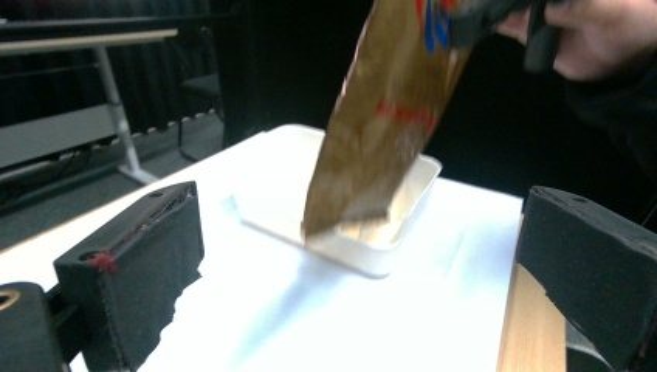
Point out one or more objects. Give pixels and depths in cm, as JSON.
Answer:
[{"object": "container", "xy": [349, 258], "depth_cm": 36.1}]

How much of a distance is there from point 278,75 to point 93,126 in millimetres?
972

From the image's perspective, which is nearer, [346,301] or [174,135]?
[346,301]

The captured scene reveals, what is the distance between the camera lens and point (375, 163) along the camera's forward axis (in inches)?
8.19

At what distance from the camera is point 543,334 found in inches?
12.53

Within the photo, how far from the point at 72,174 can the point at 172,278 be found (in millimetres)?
2210

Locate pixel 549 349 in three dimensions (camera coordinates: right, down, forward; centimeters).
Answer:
(20.2, 14.9, 30.5)

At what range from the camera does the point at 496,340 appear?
0.988 feet

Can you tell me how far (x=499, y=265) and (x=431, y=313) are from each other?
119mm

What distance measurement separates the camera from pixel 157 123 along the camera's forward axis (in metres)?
2.343

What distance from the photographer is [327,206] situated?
20.8cm

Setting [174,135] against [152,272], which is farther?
[174,135]

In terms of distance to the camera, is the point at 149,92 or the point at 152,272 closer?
the point at 152,272

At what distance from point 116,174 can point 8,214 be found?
18.67 inches

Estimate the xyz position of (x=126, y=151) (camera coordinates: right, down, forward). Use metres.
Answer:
(-1.031, -0.180, 1.704)

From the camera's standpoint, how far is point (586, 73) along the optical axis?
0.282 m

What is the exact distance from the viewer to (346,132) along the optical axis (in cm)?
19.1

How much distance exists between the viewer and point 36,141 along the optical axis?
1.429m
